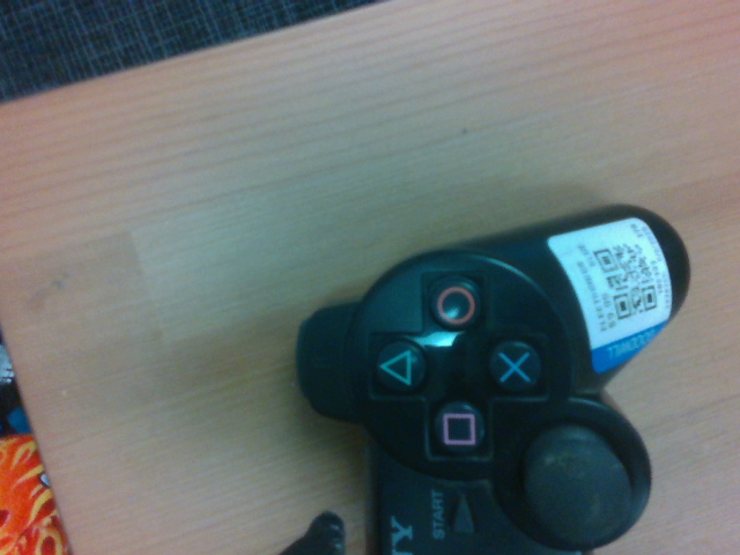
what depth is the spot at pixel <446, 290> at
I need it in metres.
about 0.13 m
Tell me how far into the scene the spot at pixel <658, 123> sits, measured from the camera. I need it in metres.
about 0.17 m
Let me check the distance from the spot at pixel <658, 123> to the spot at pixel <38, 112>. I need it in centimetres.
about 14 cm
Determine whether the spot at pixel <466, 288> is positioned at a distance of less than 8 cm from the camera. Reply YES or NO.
NO
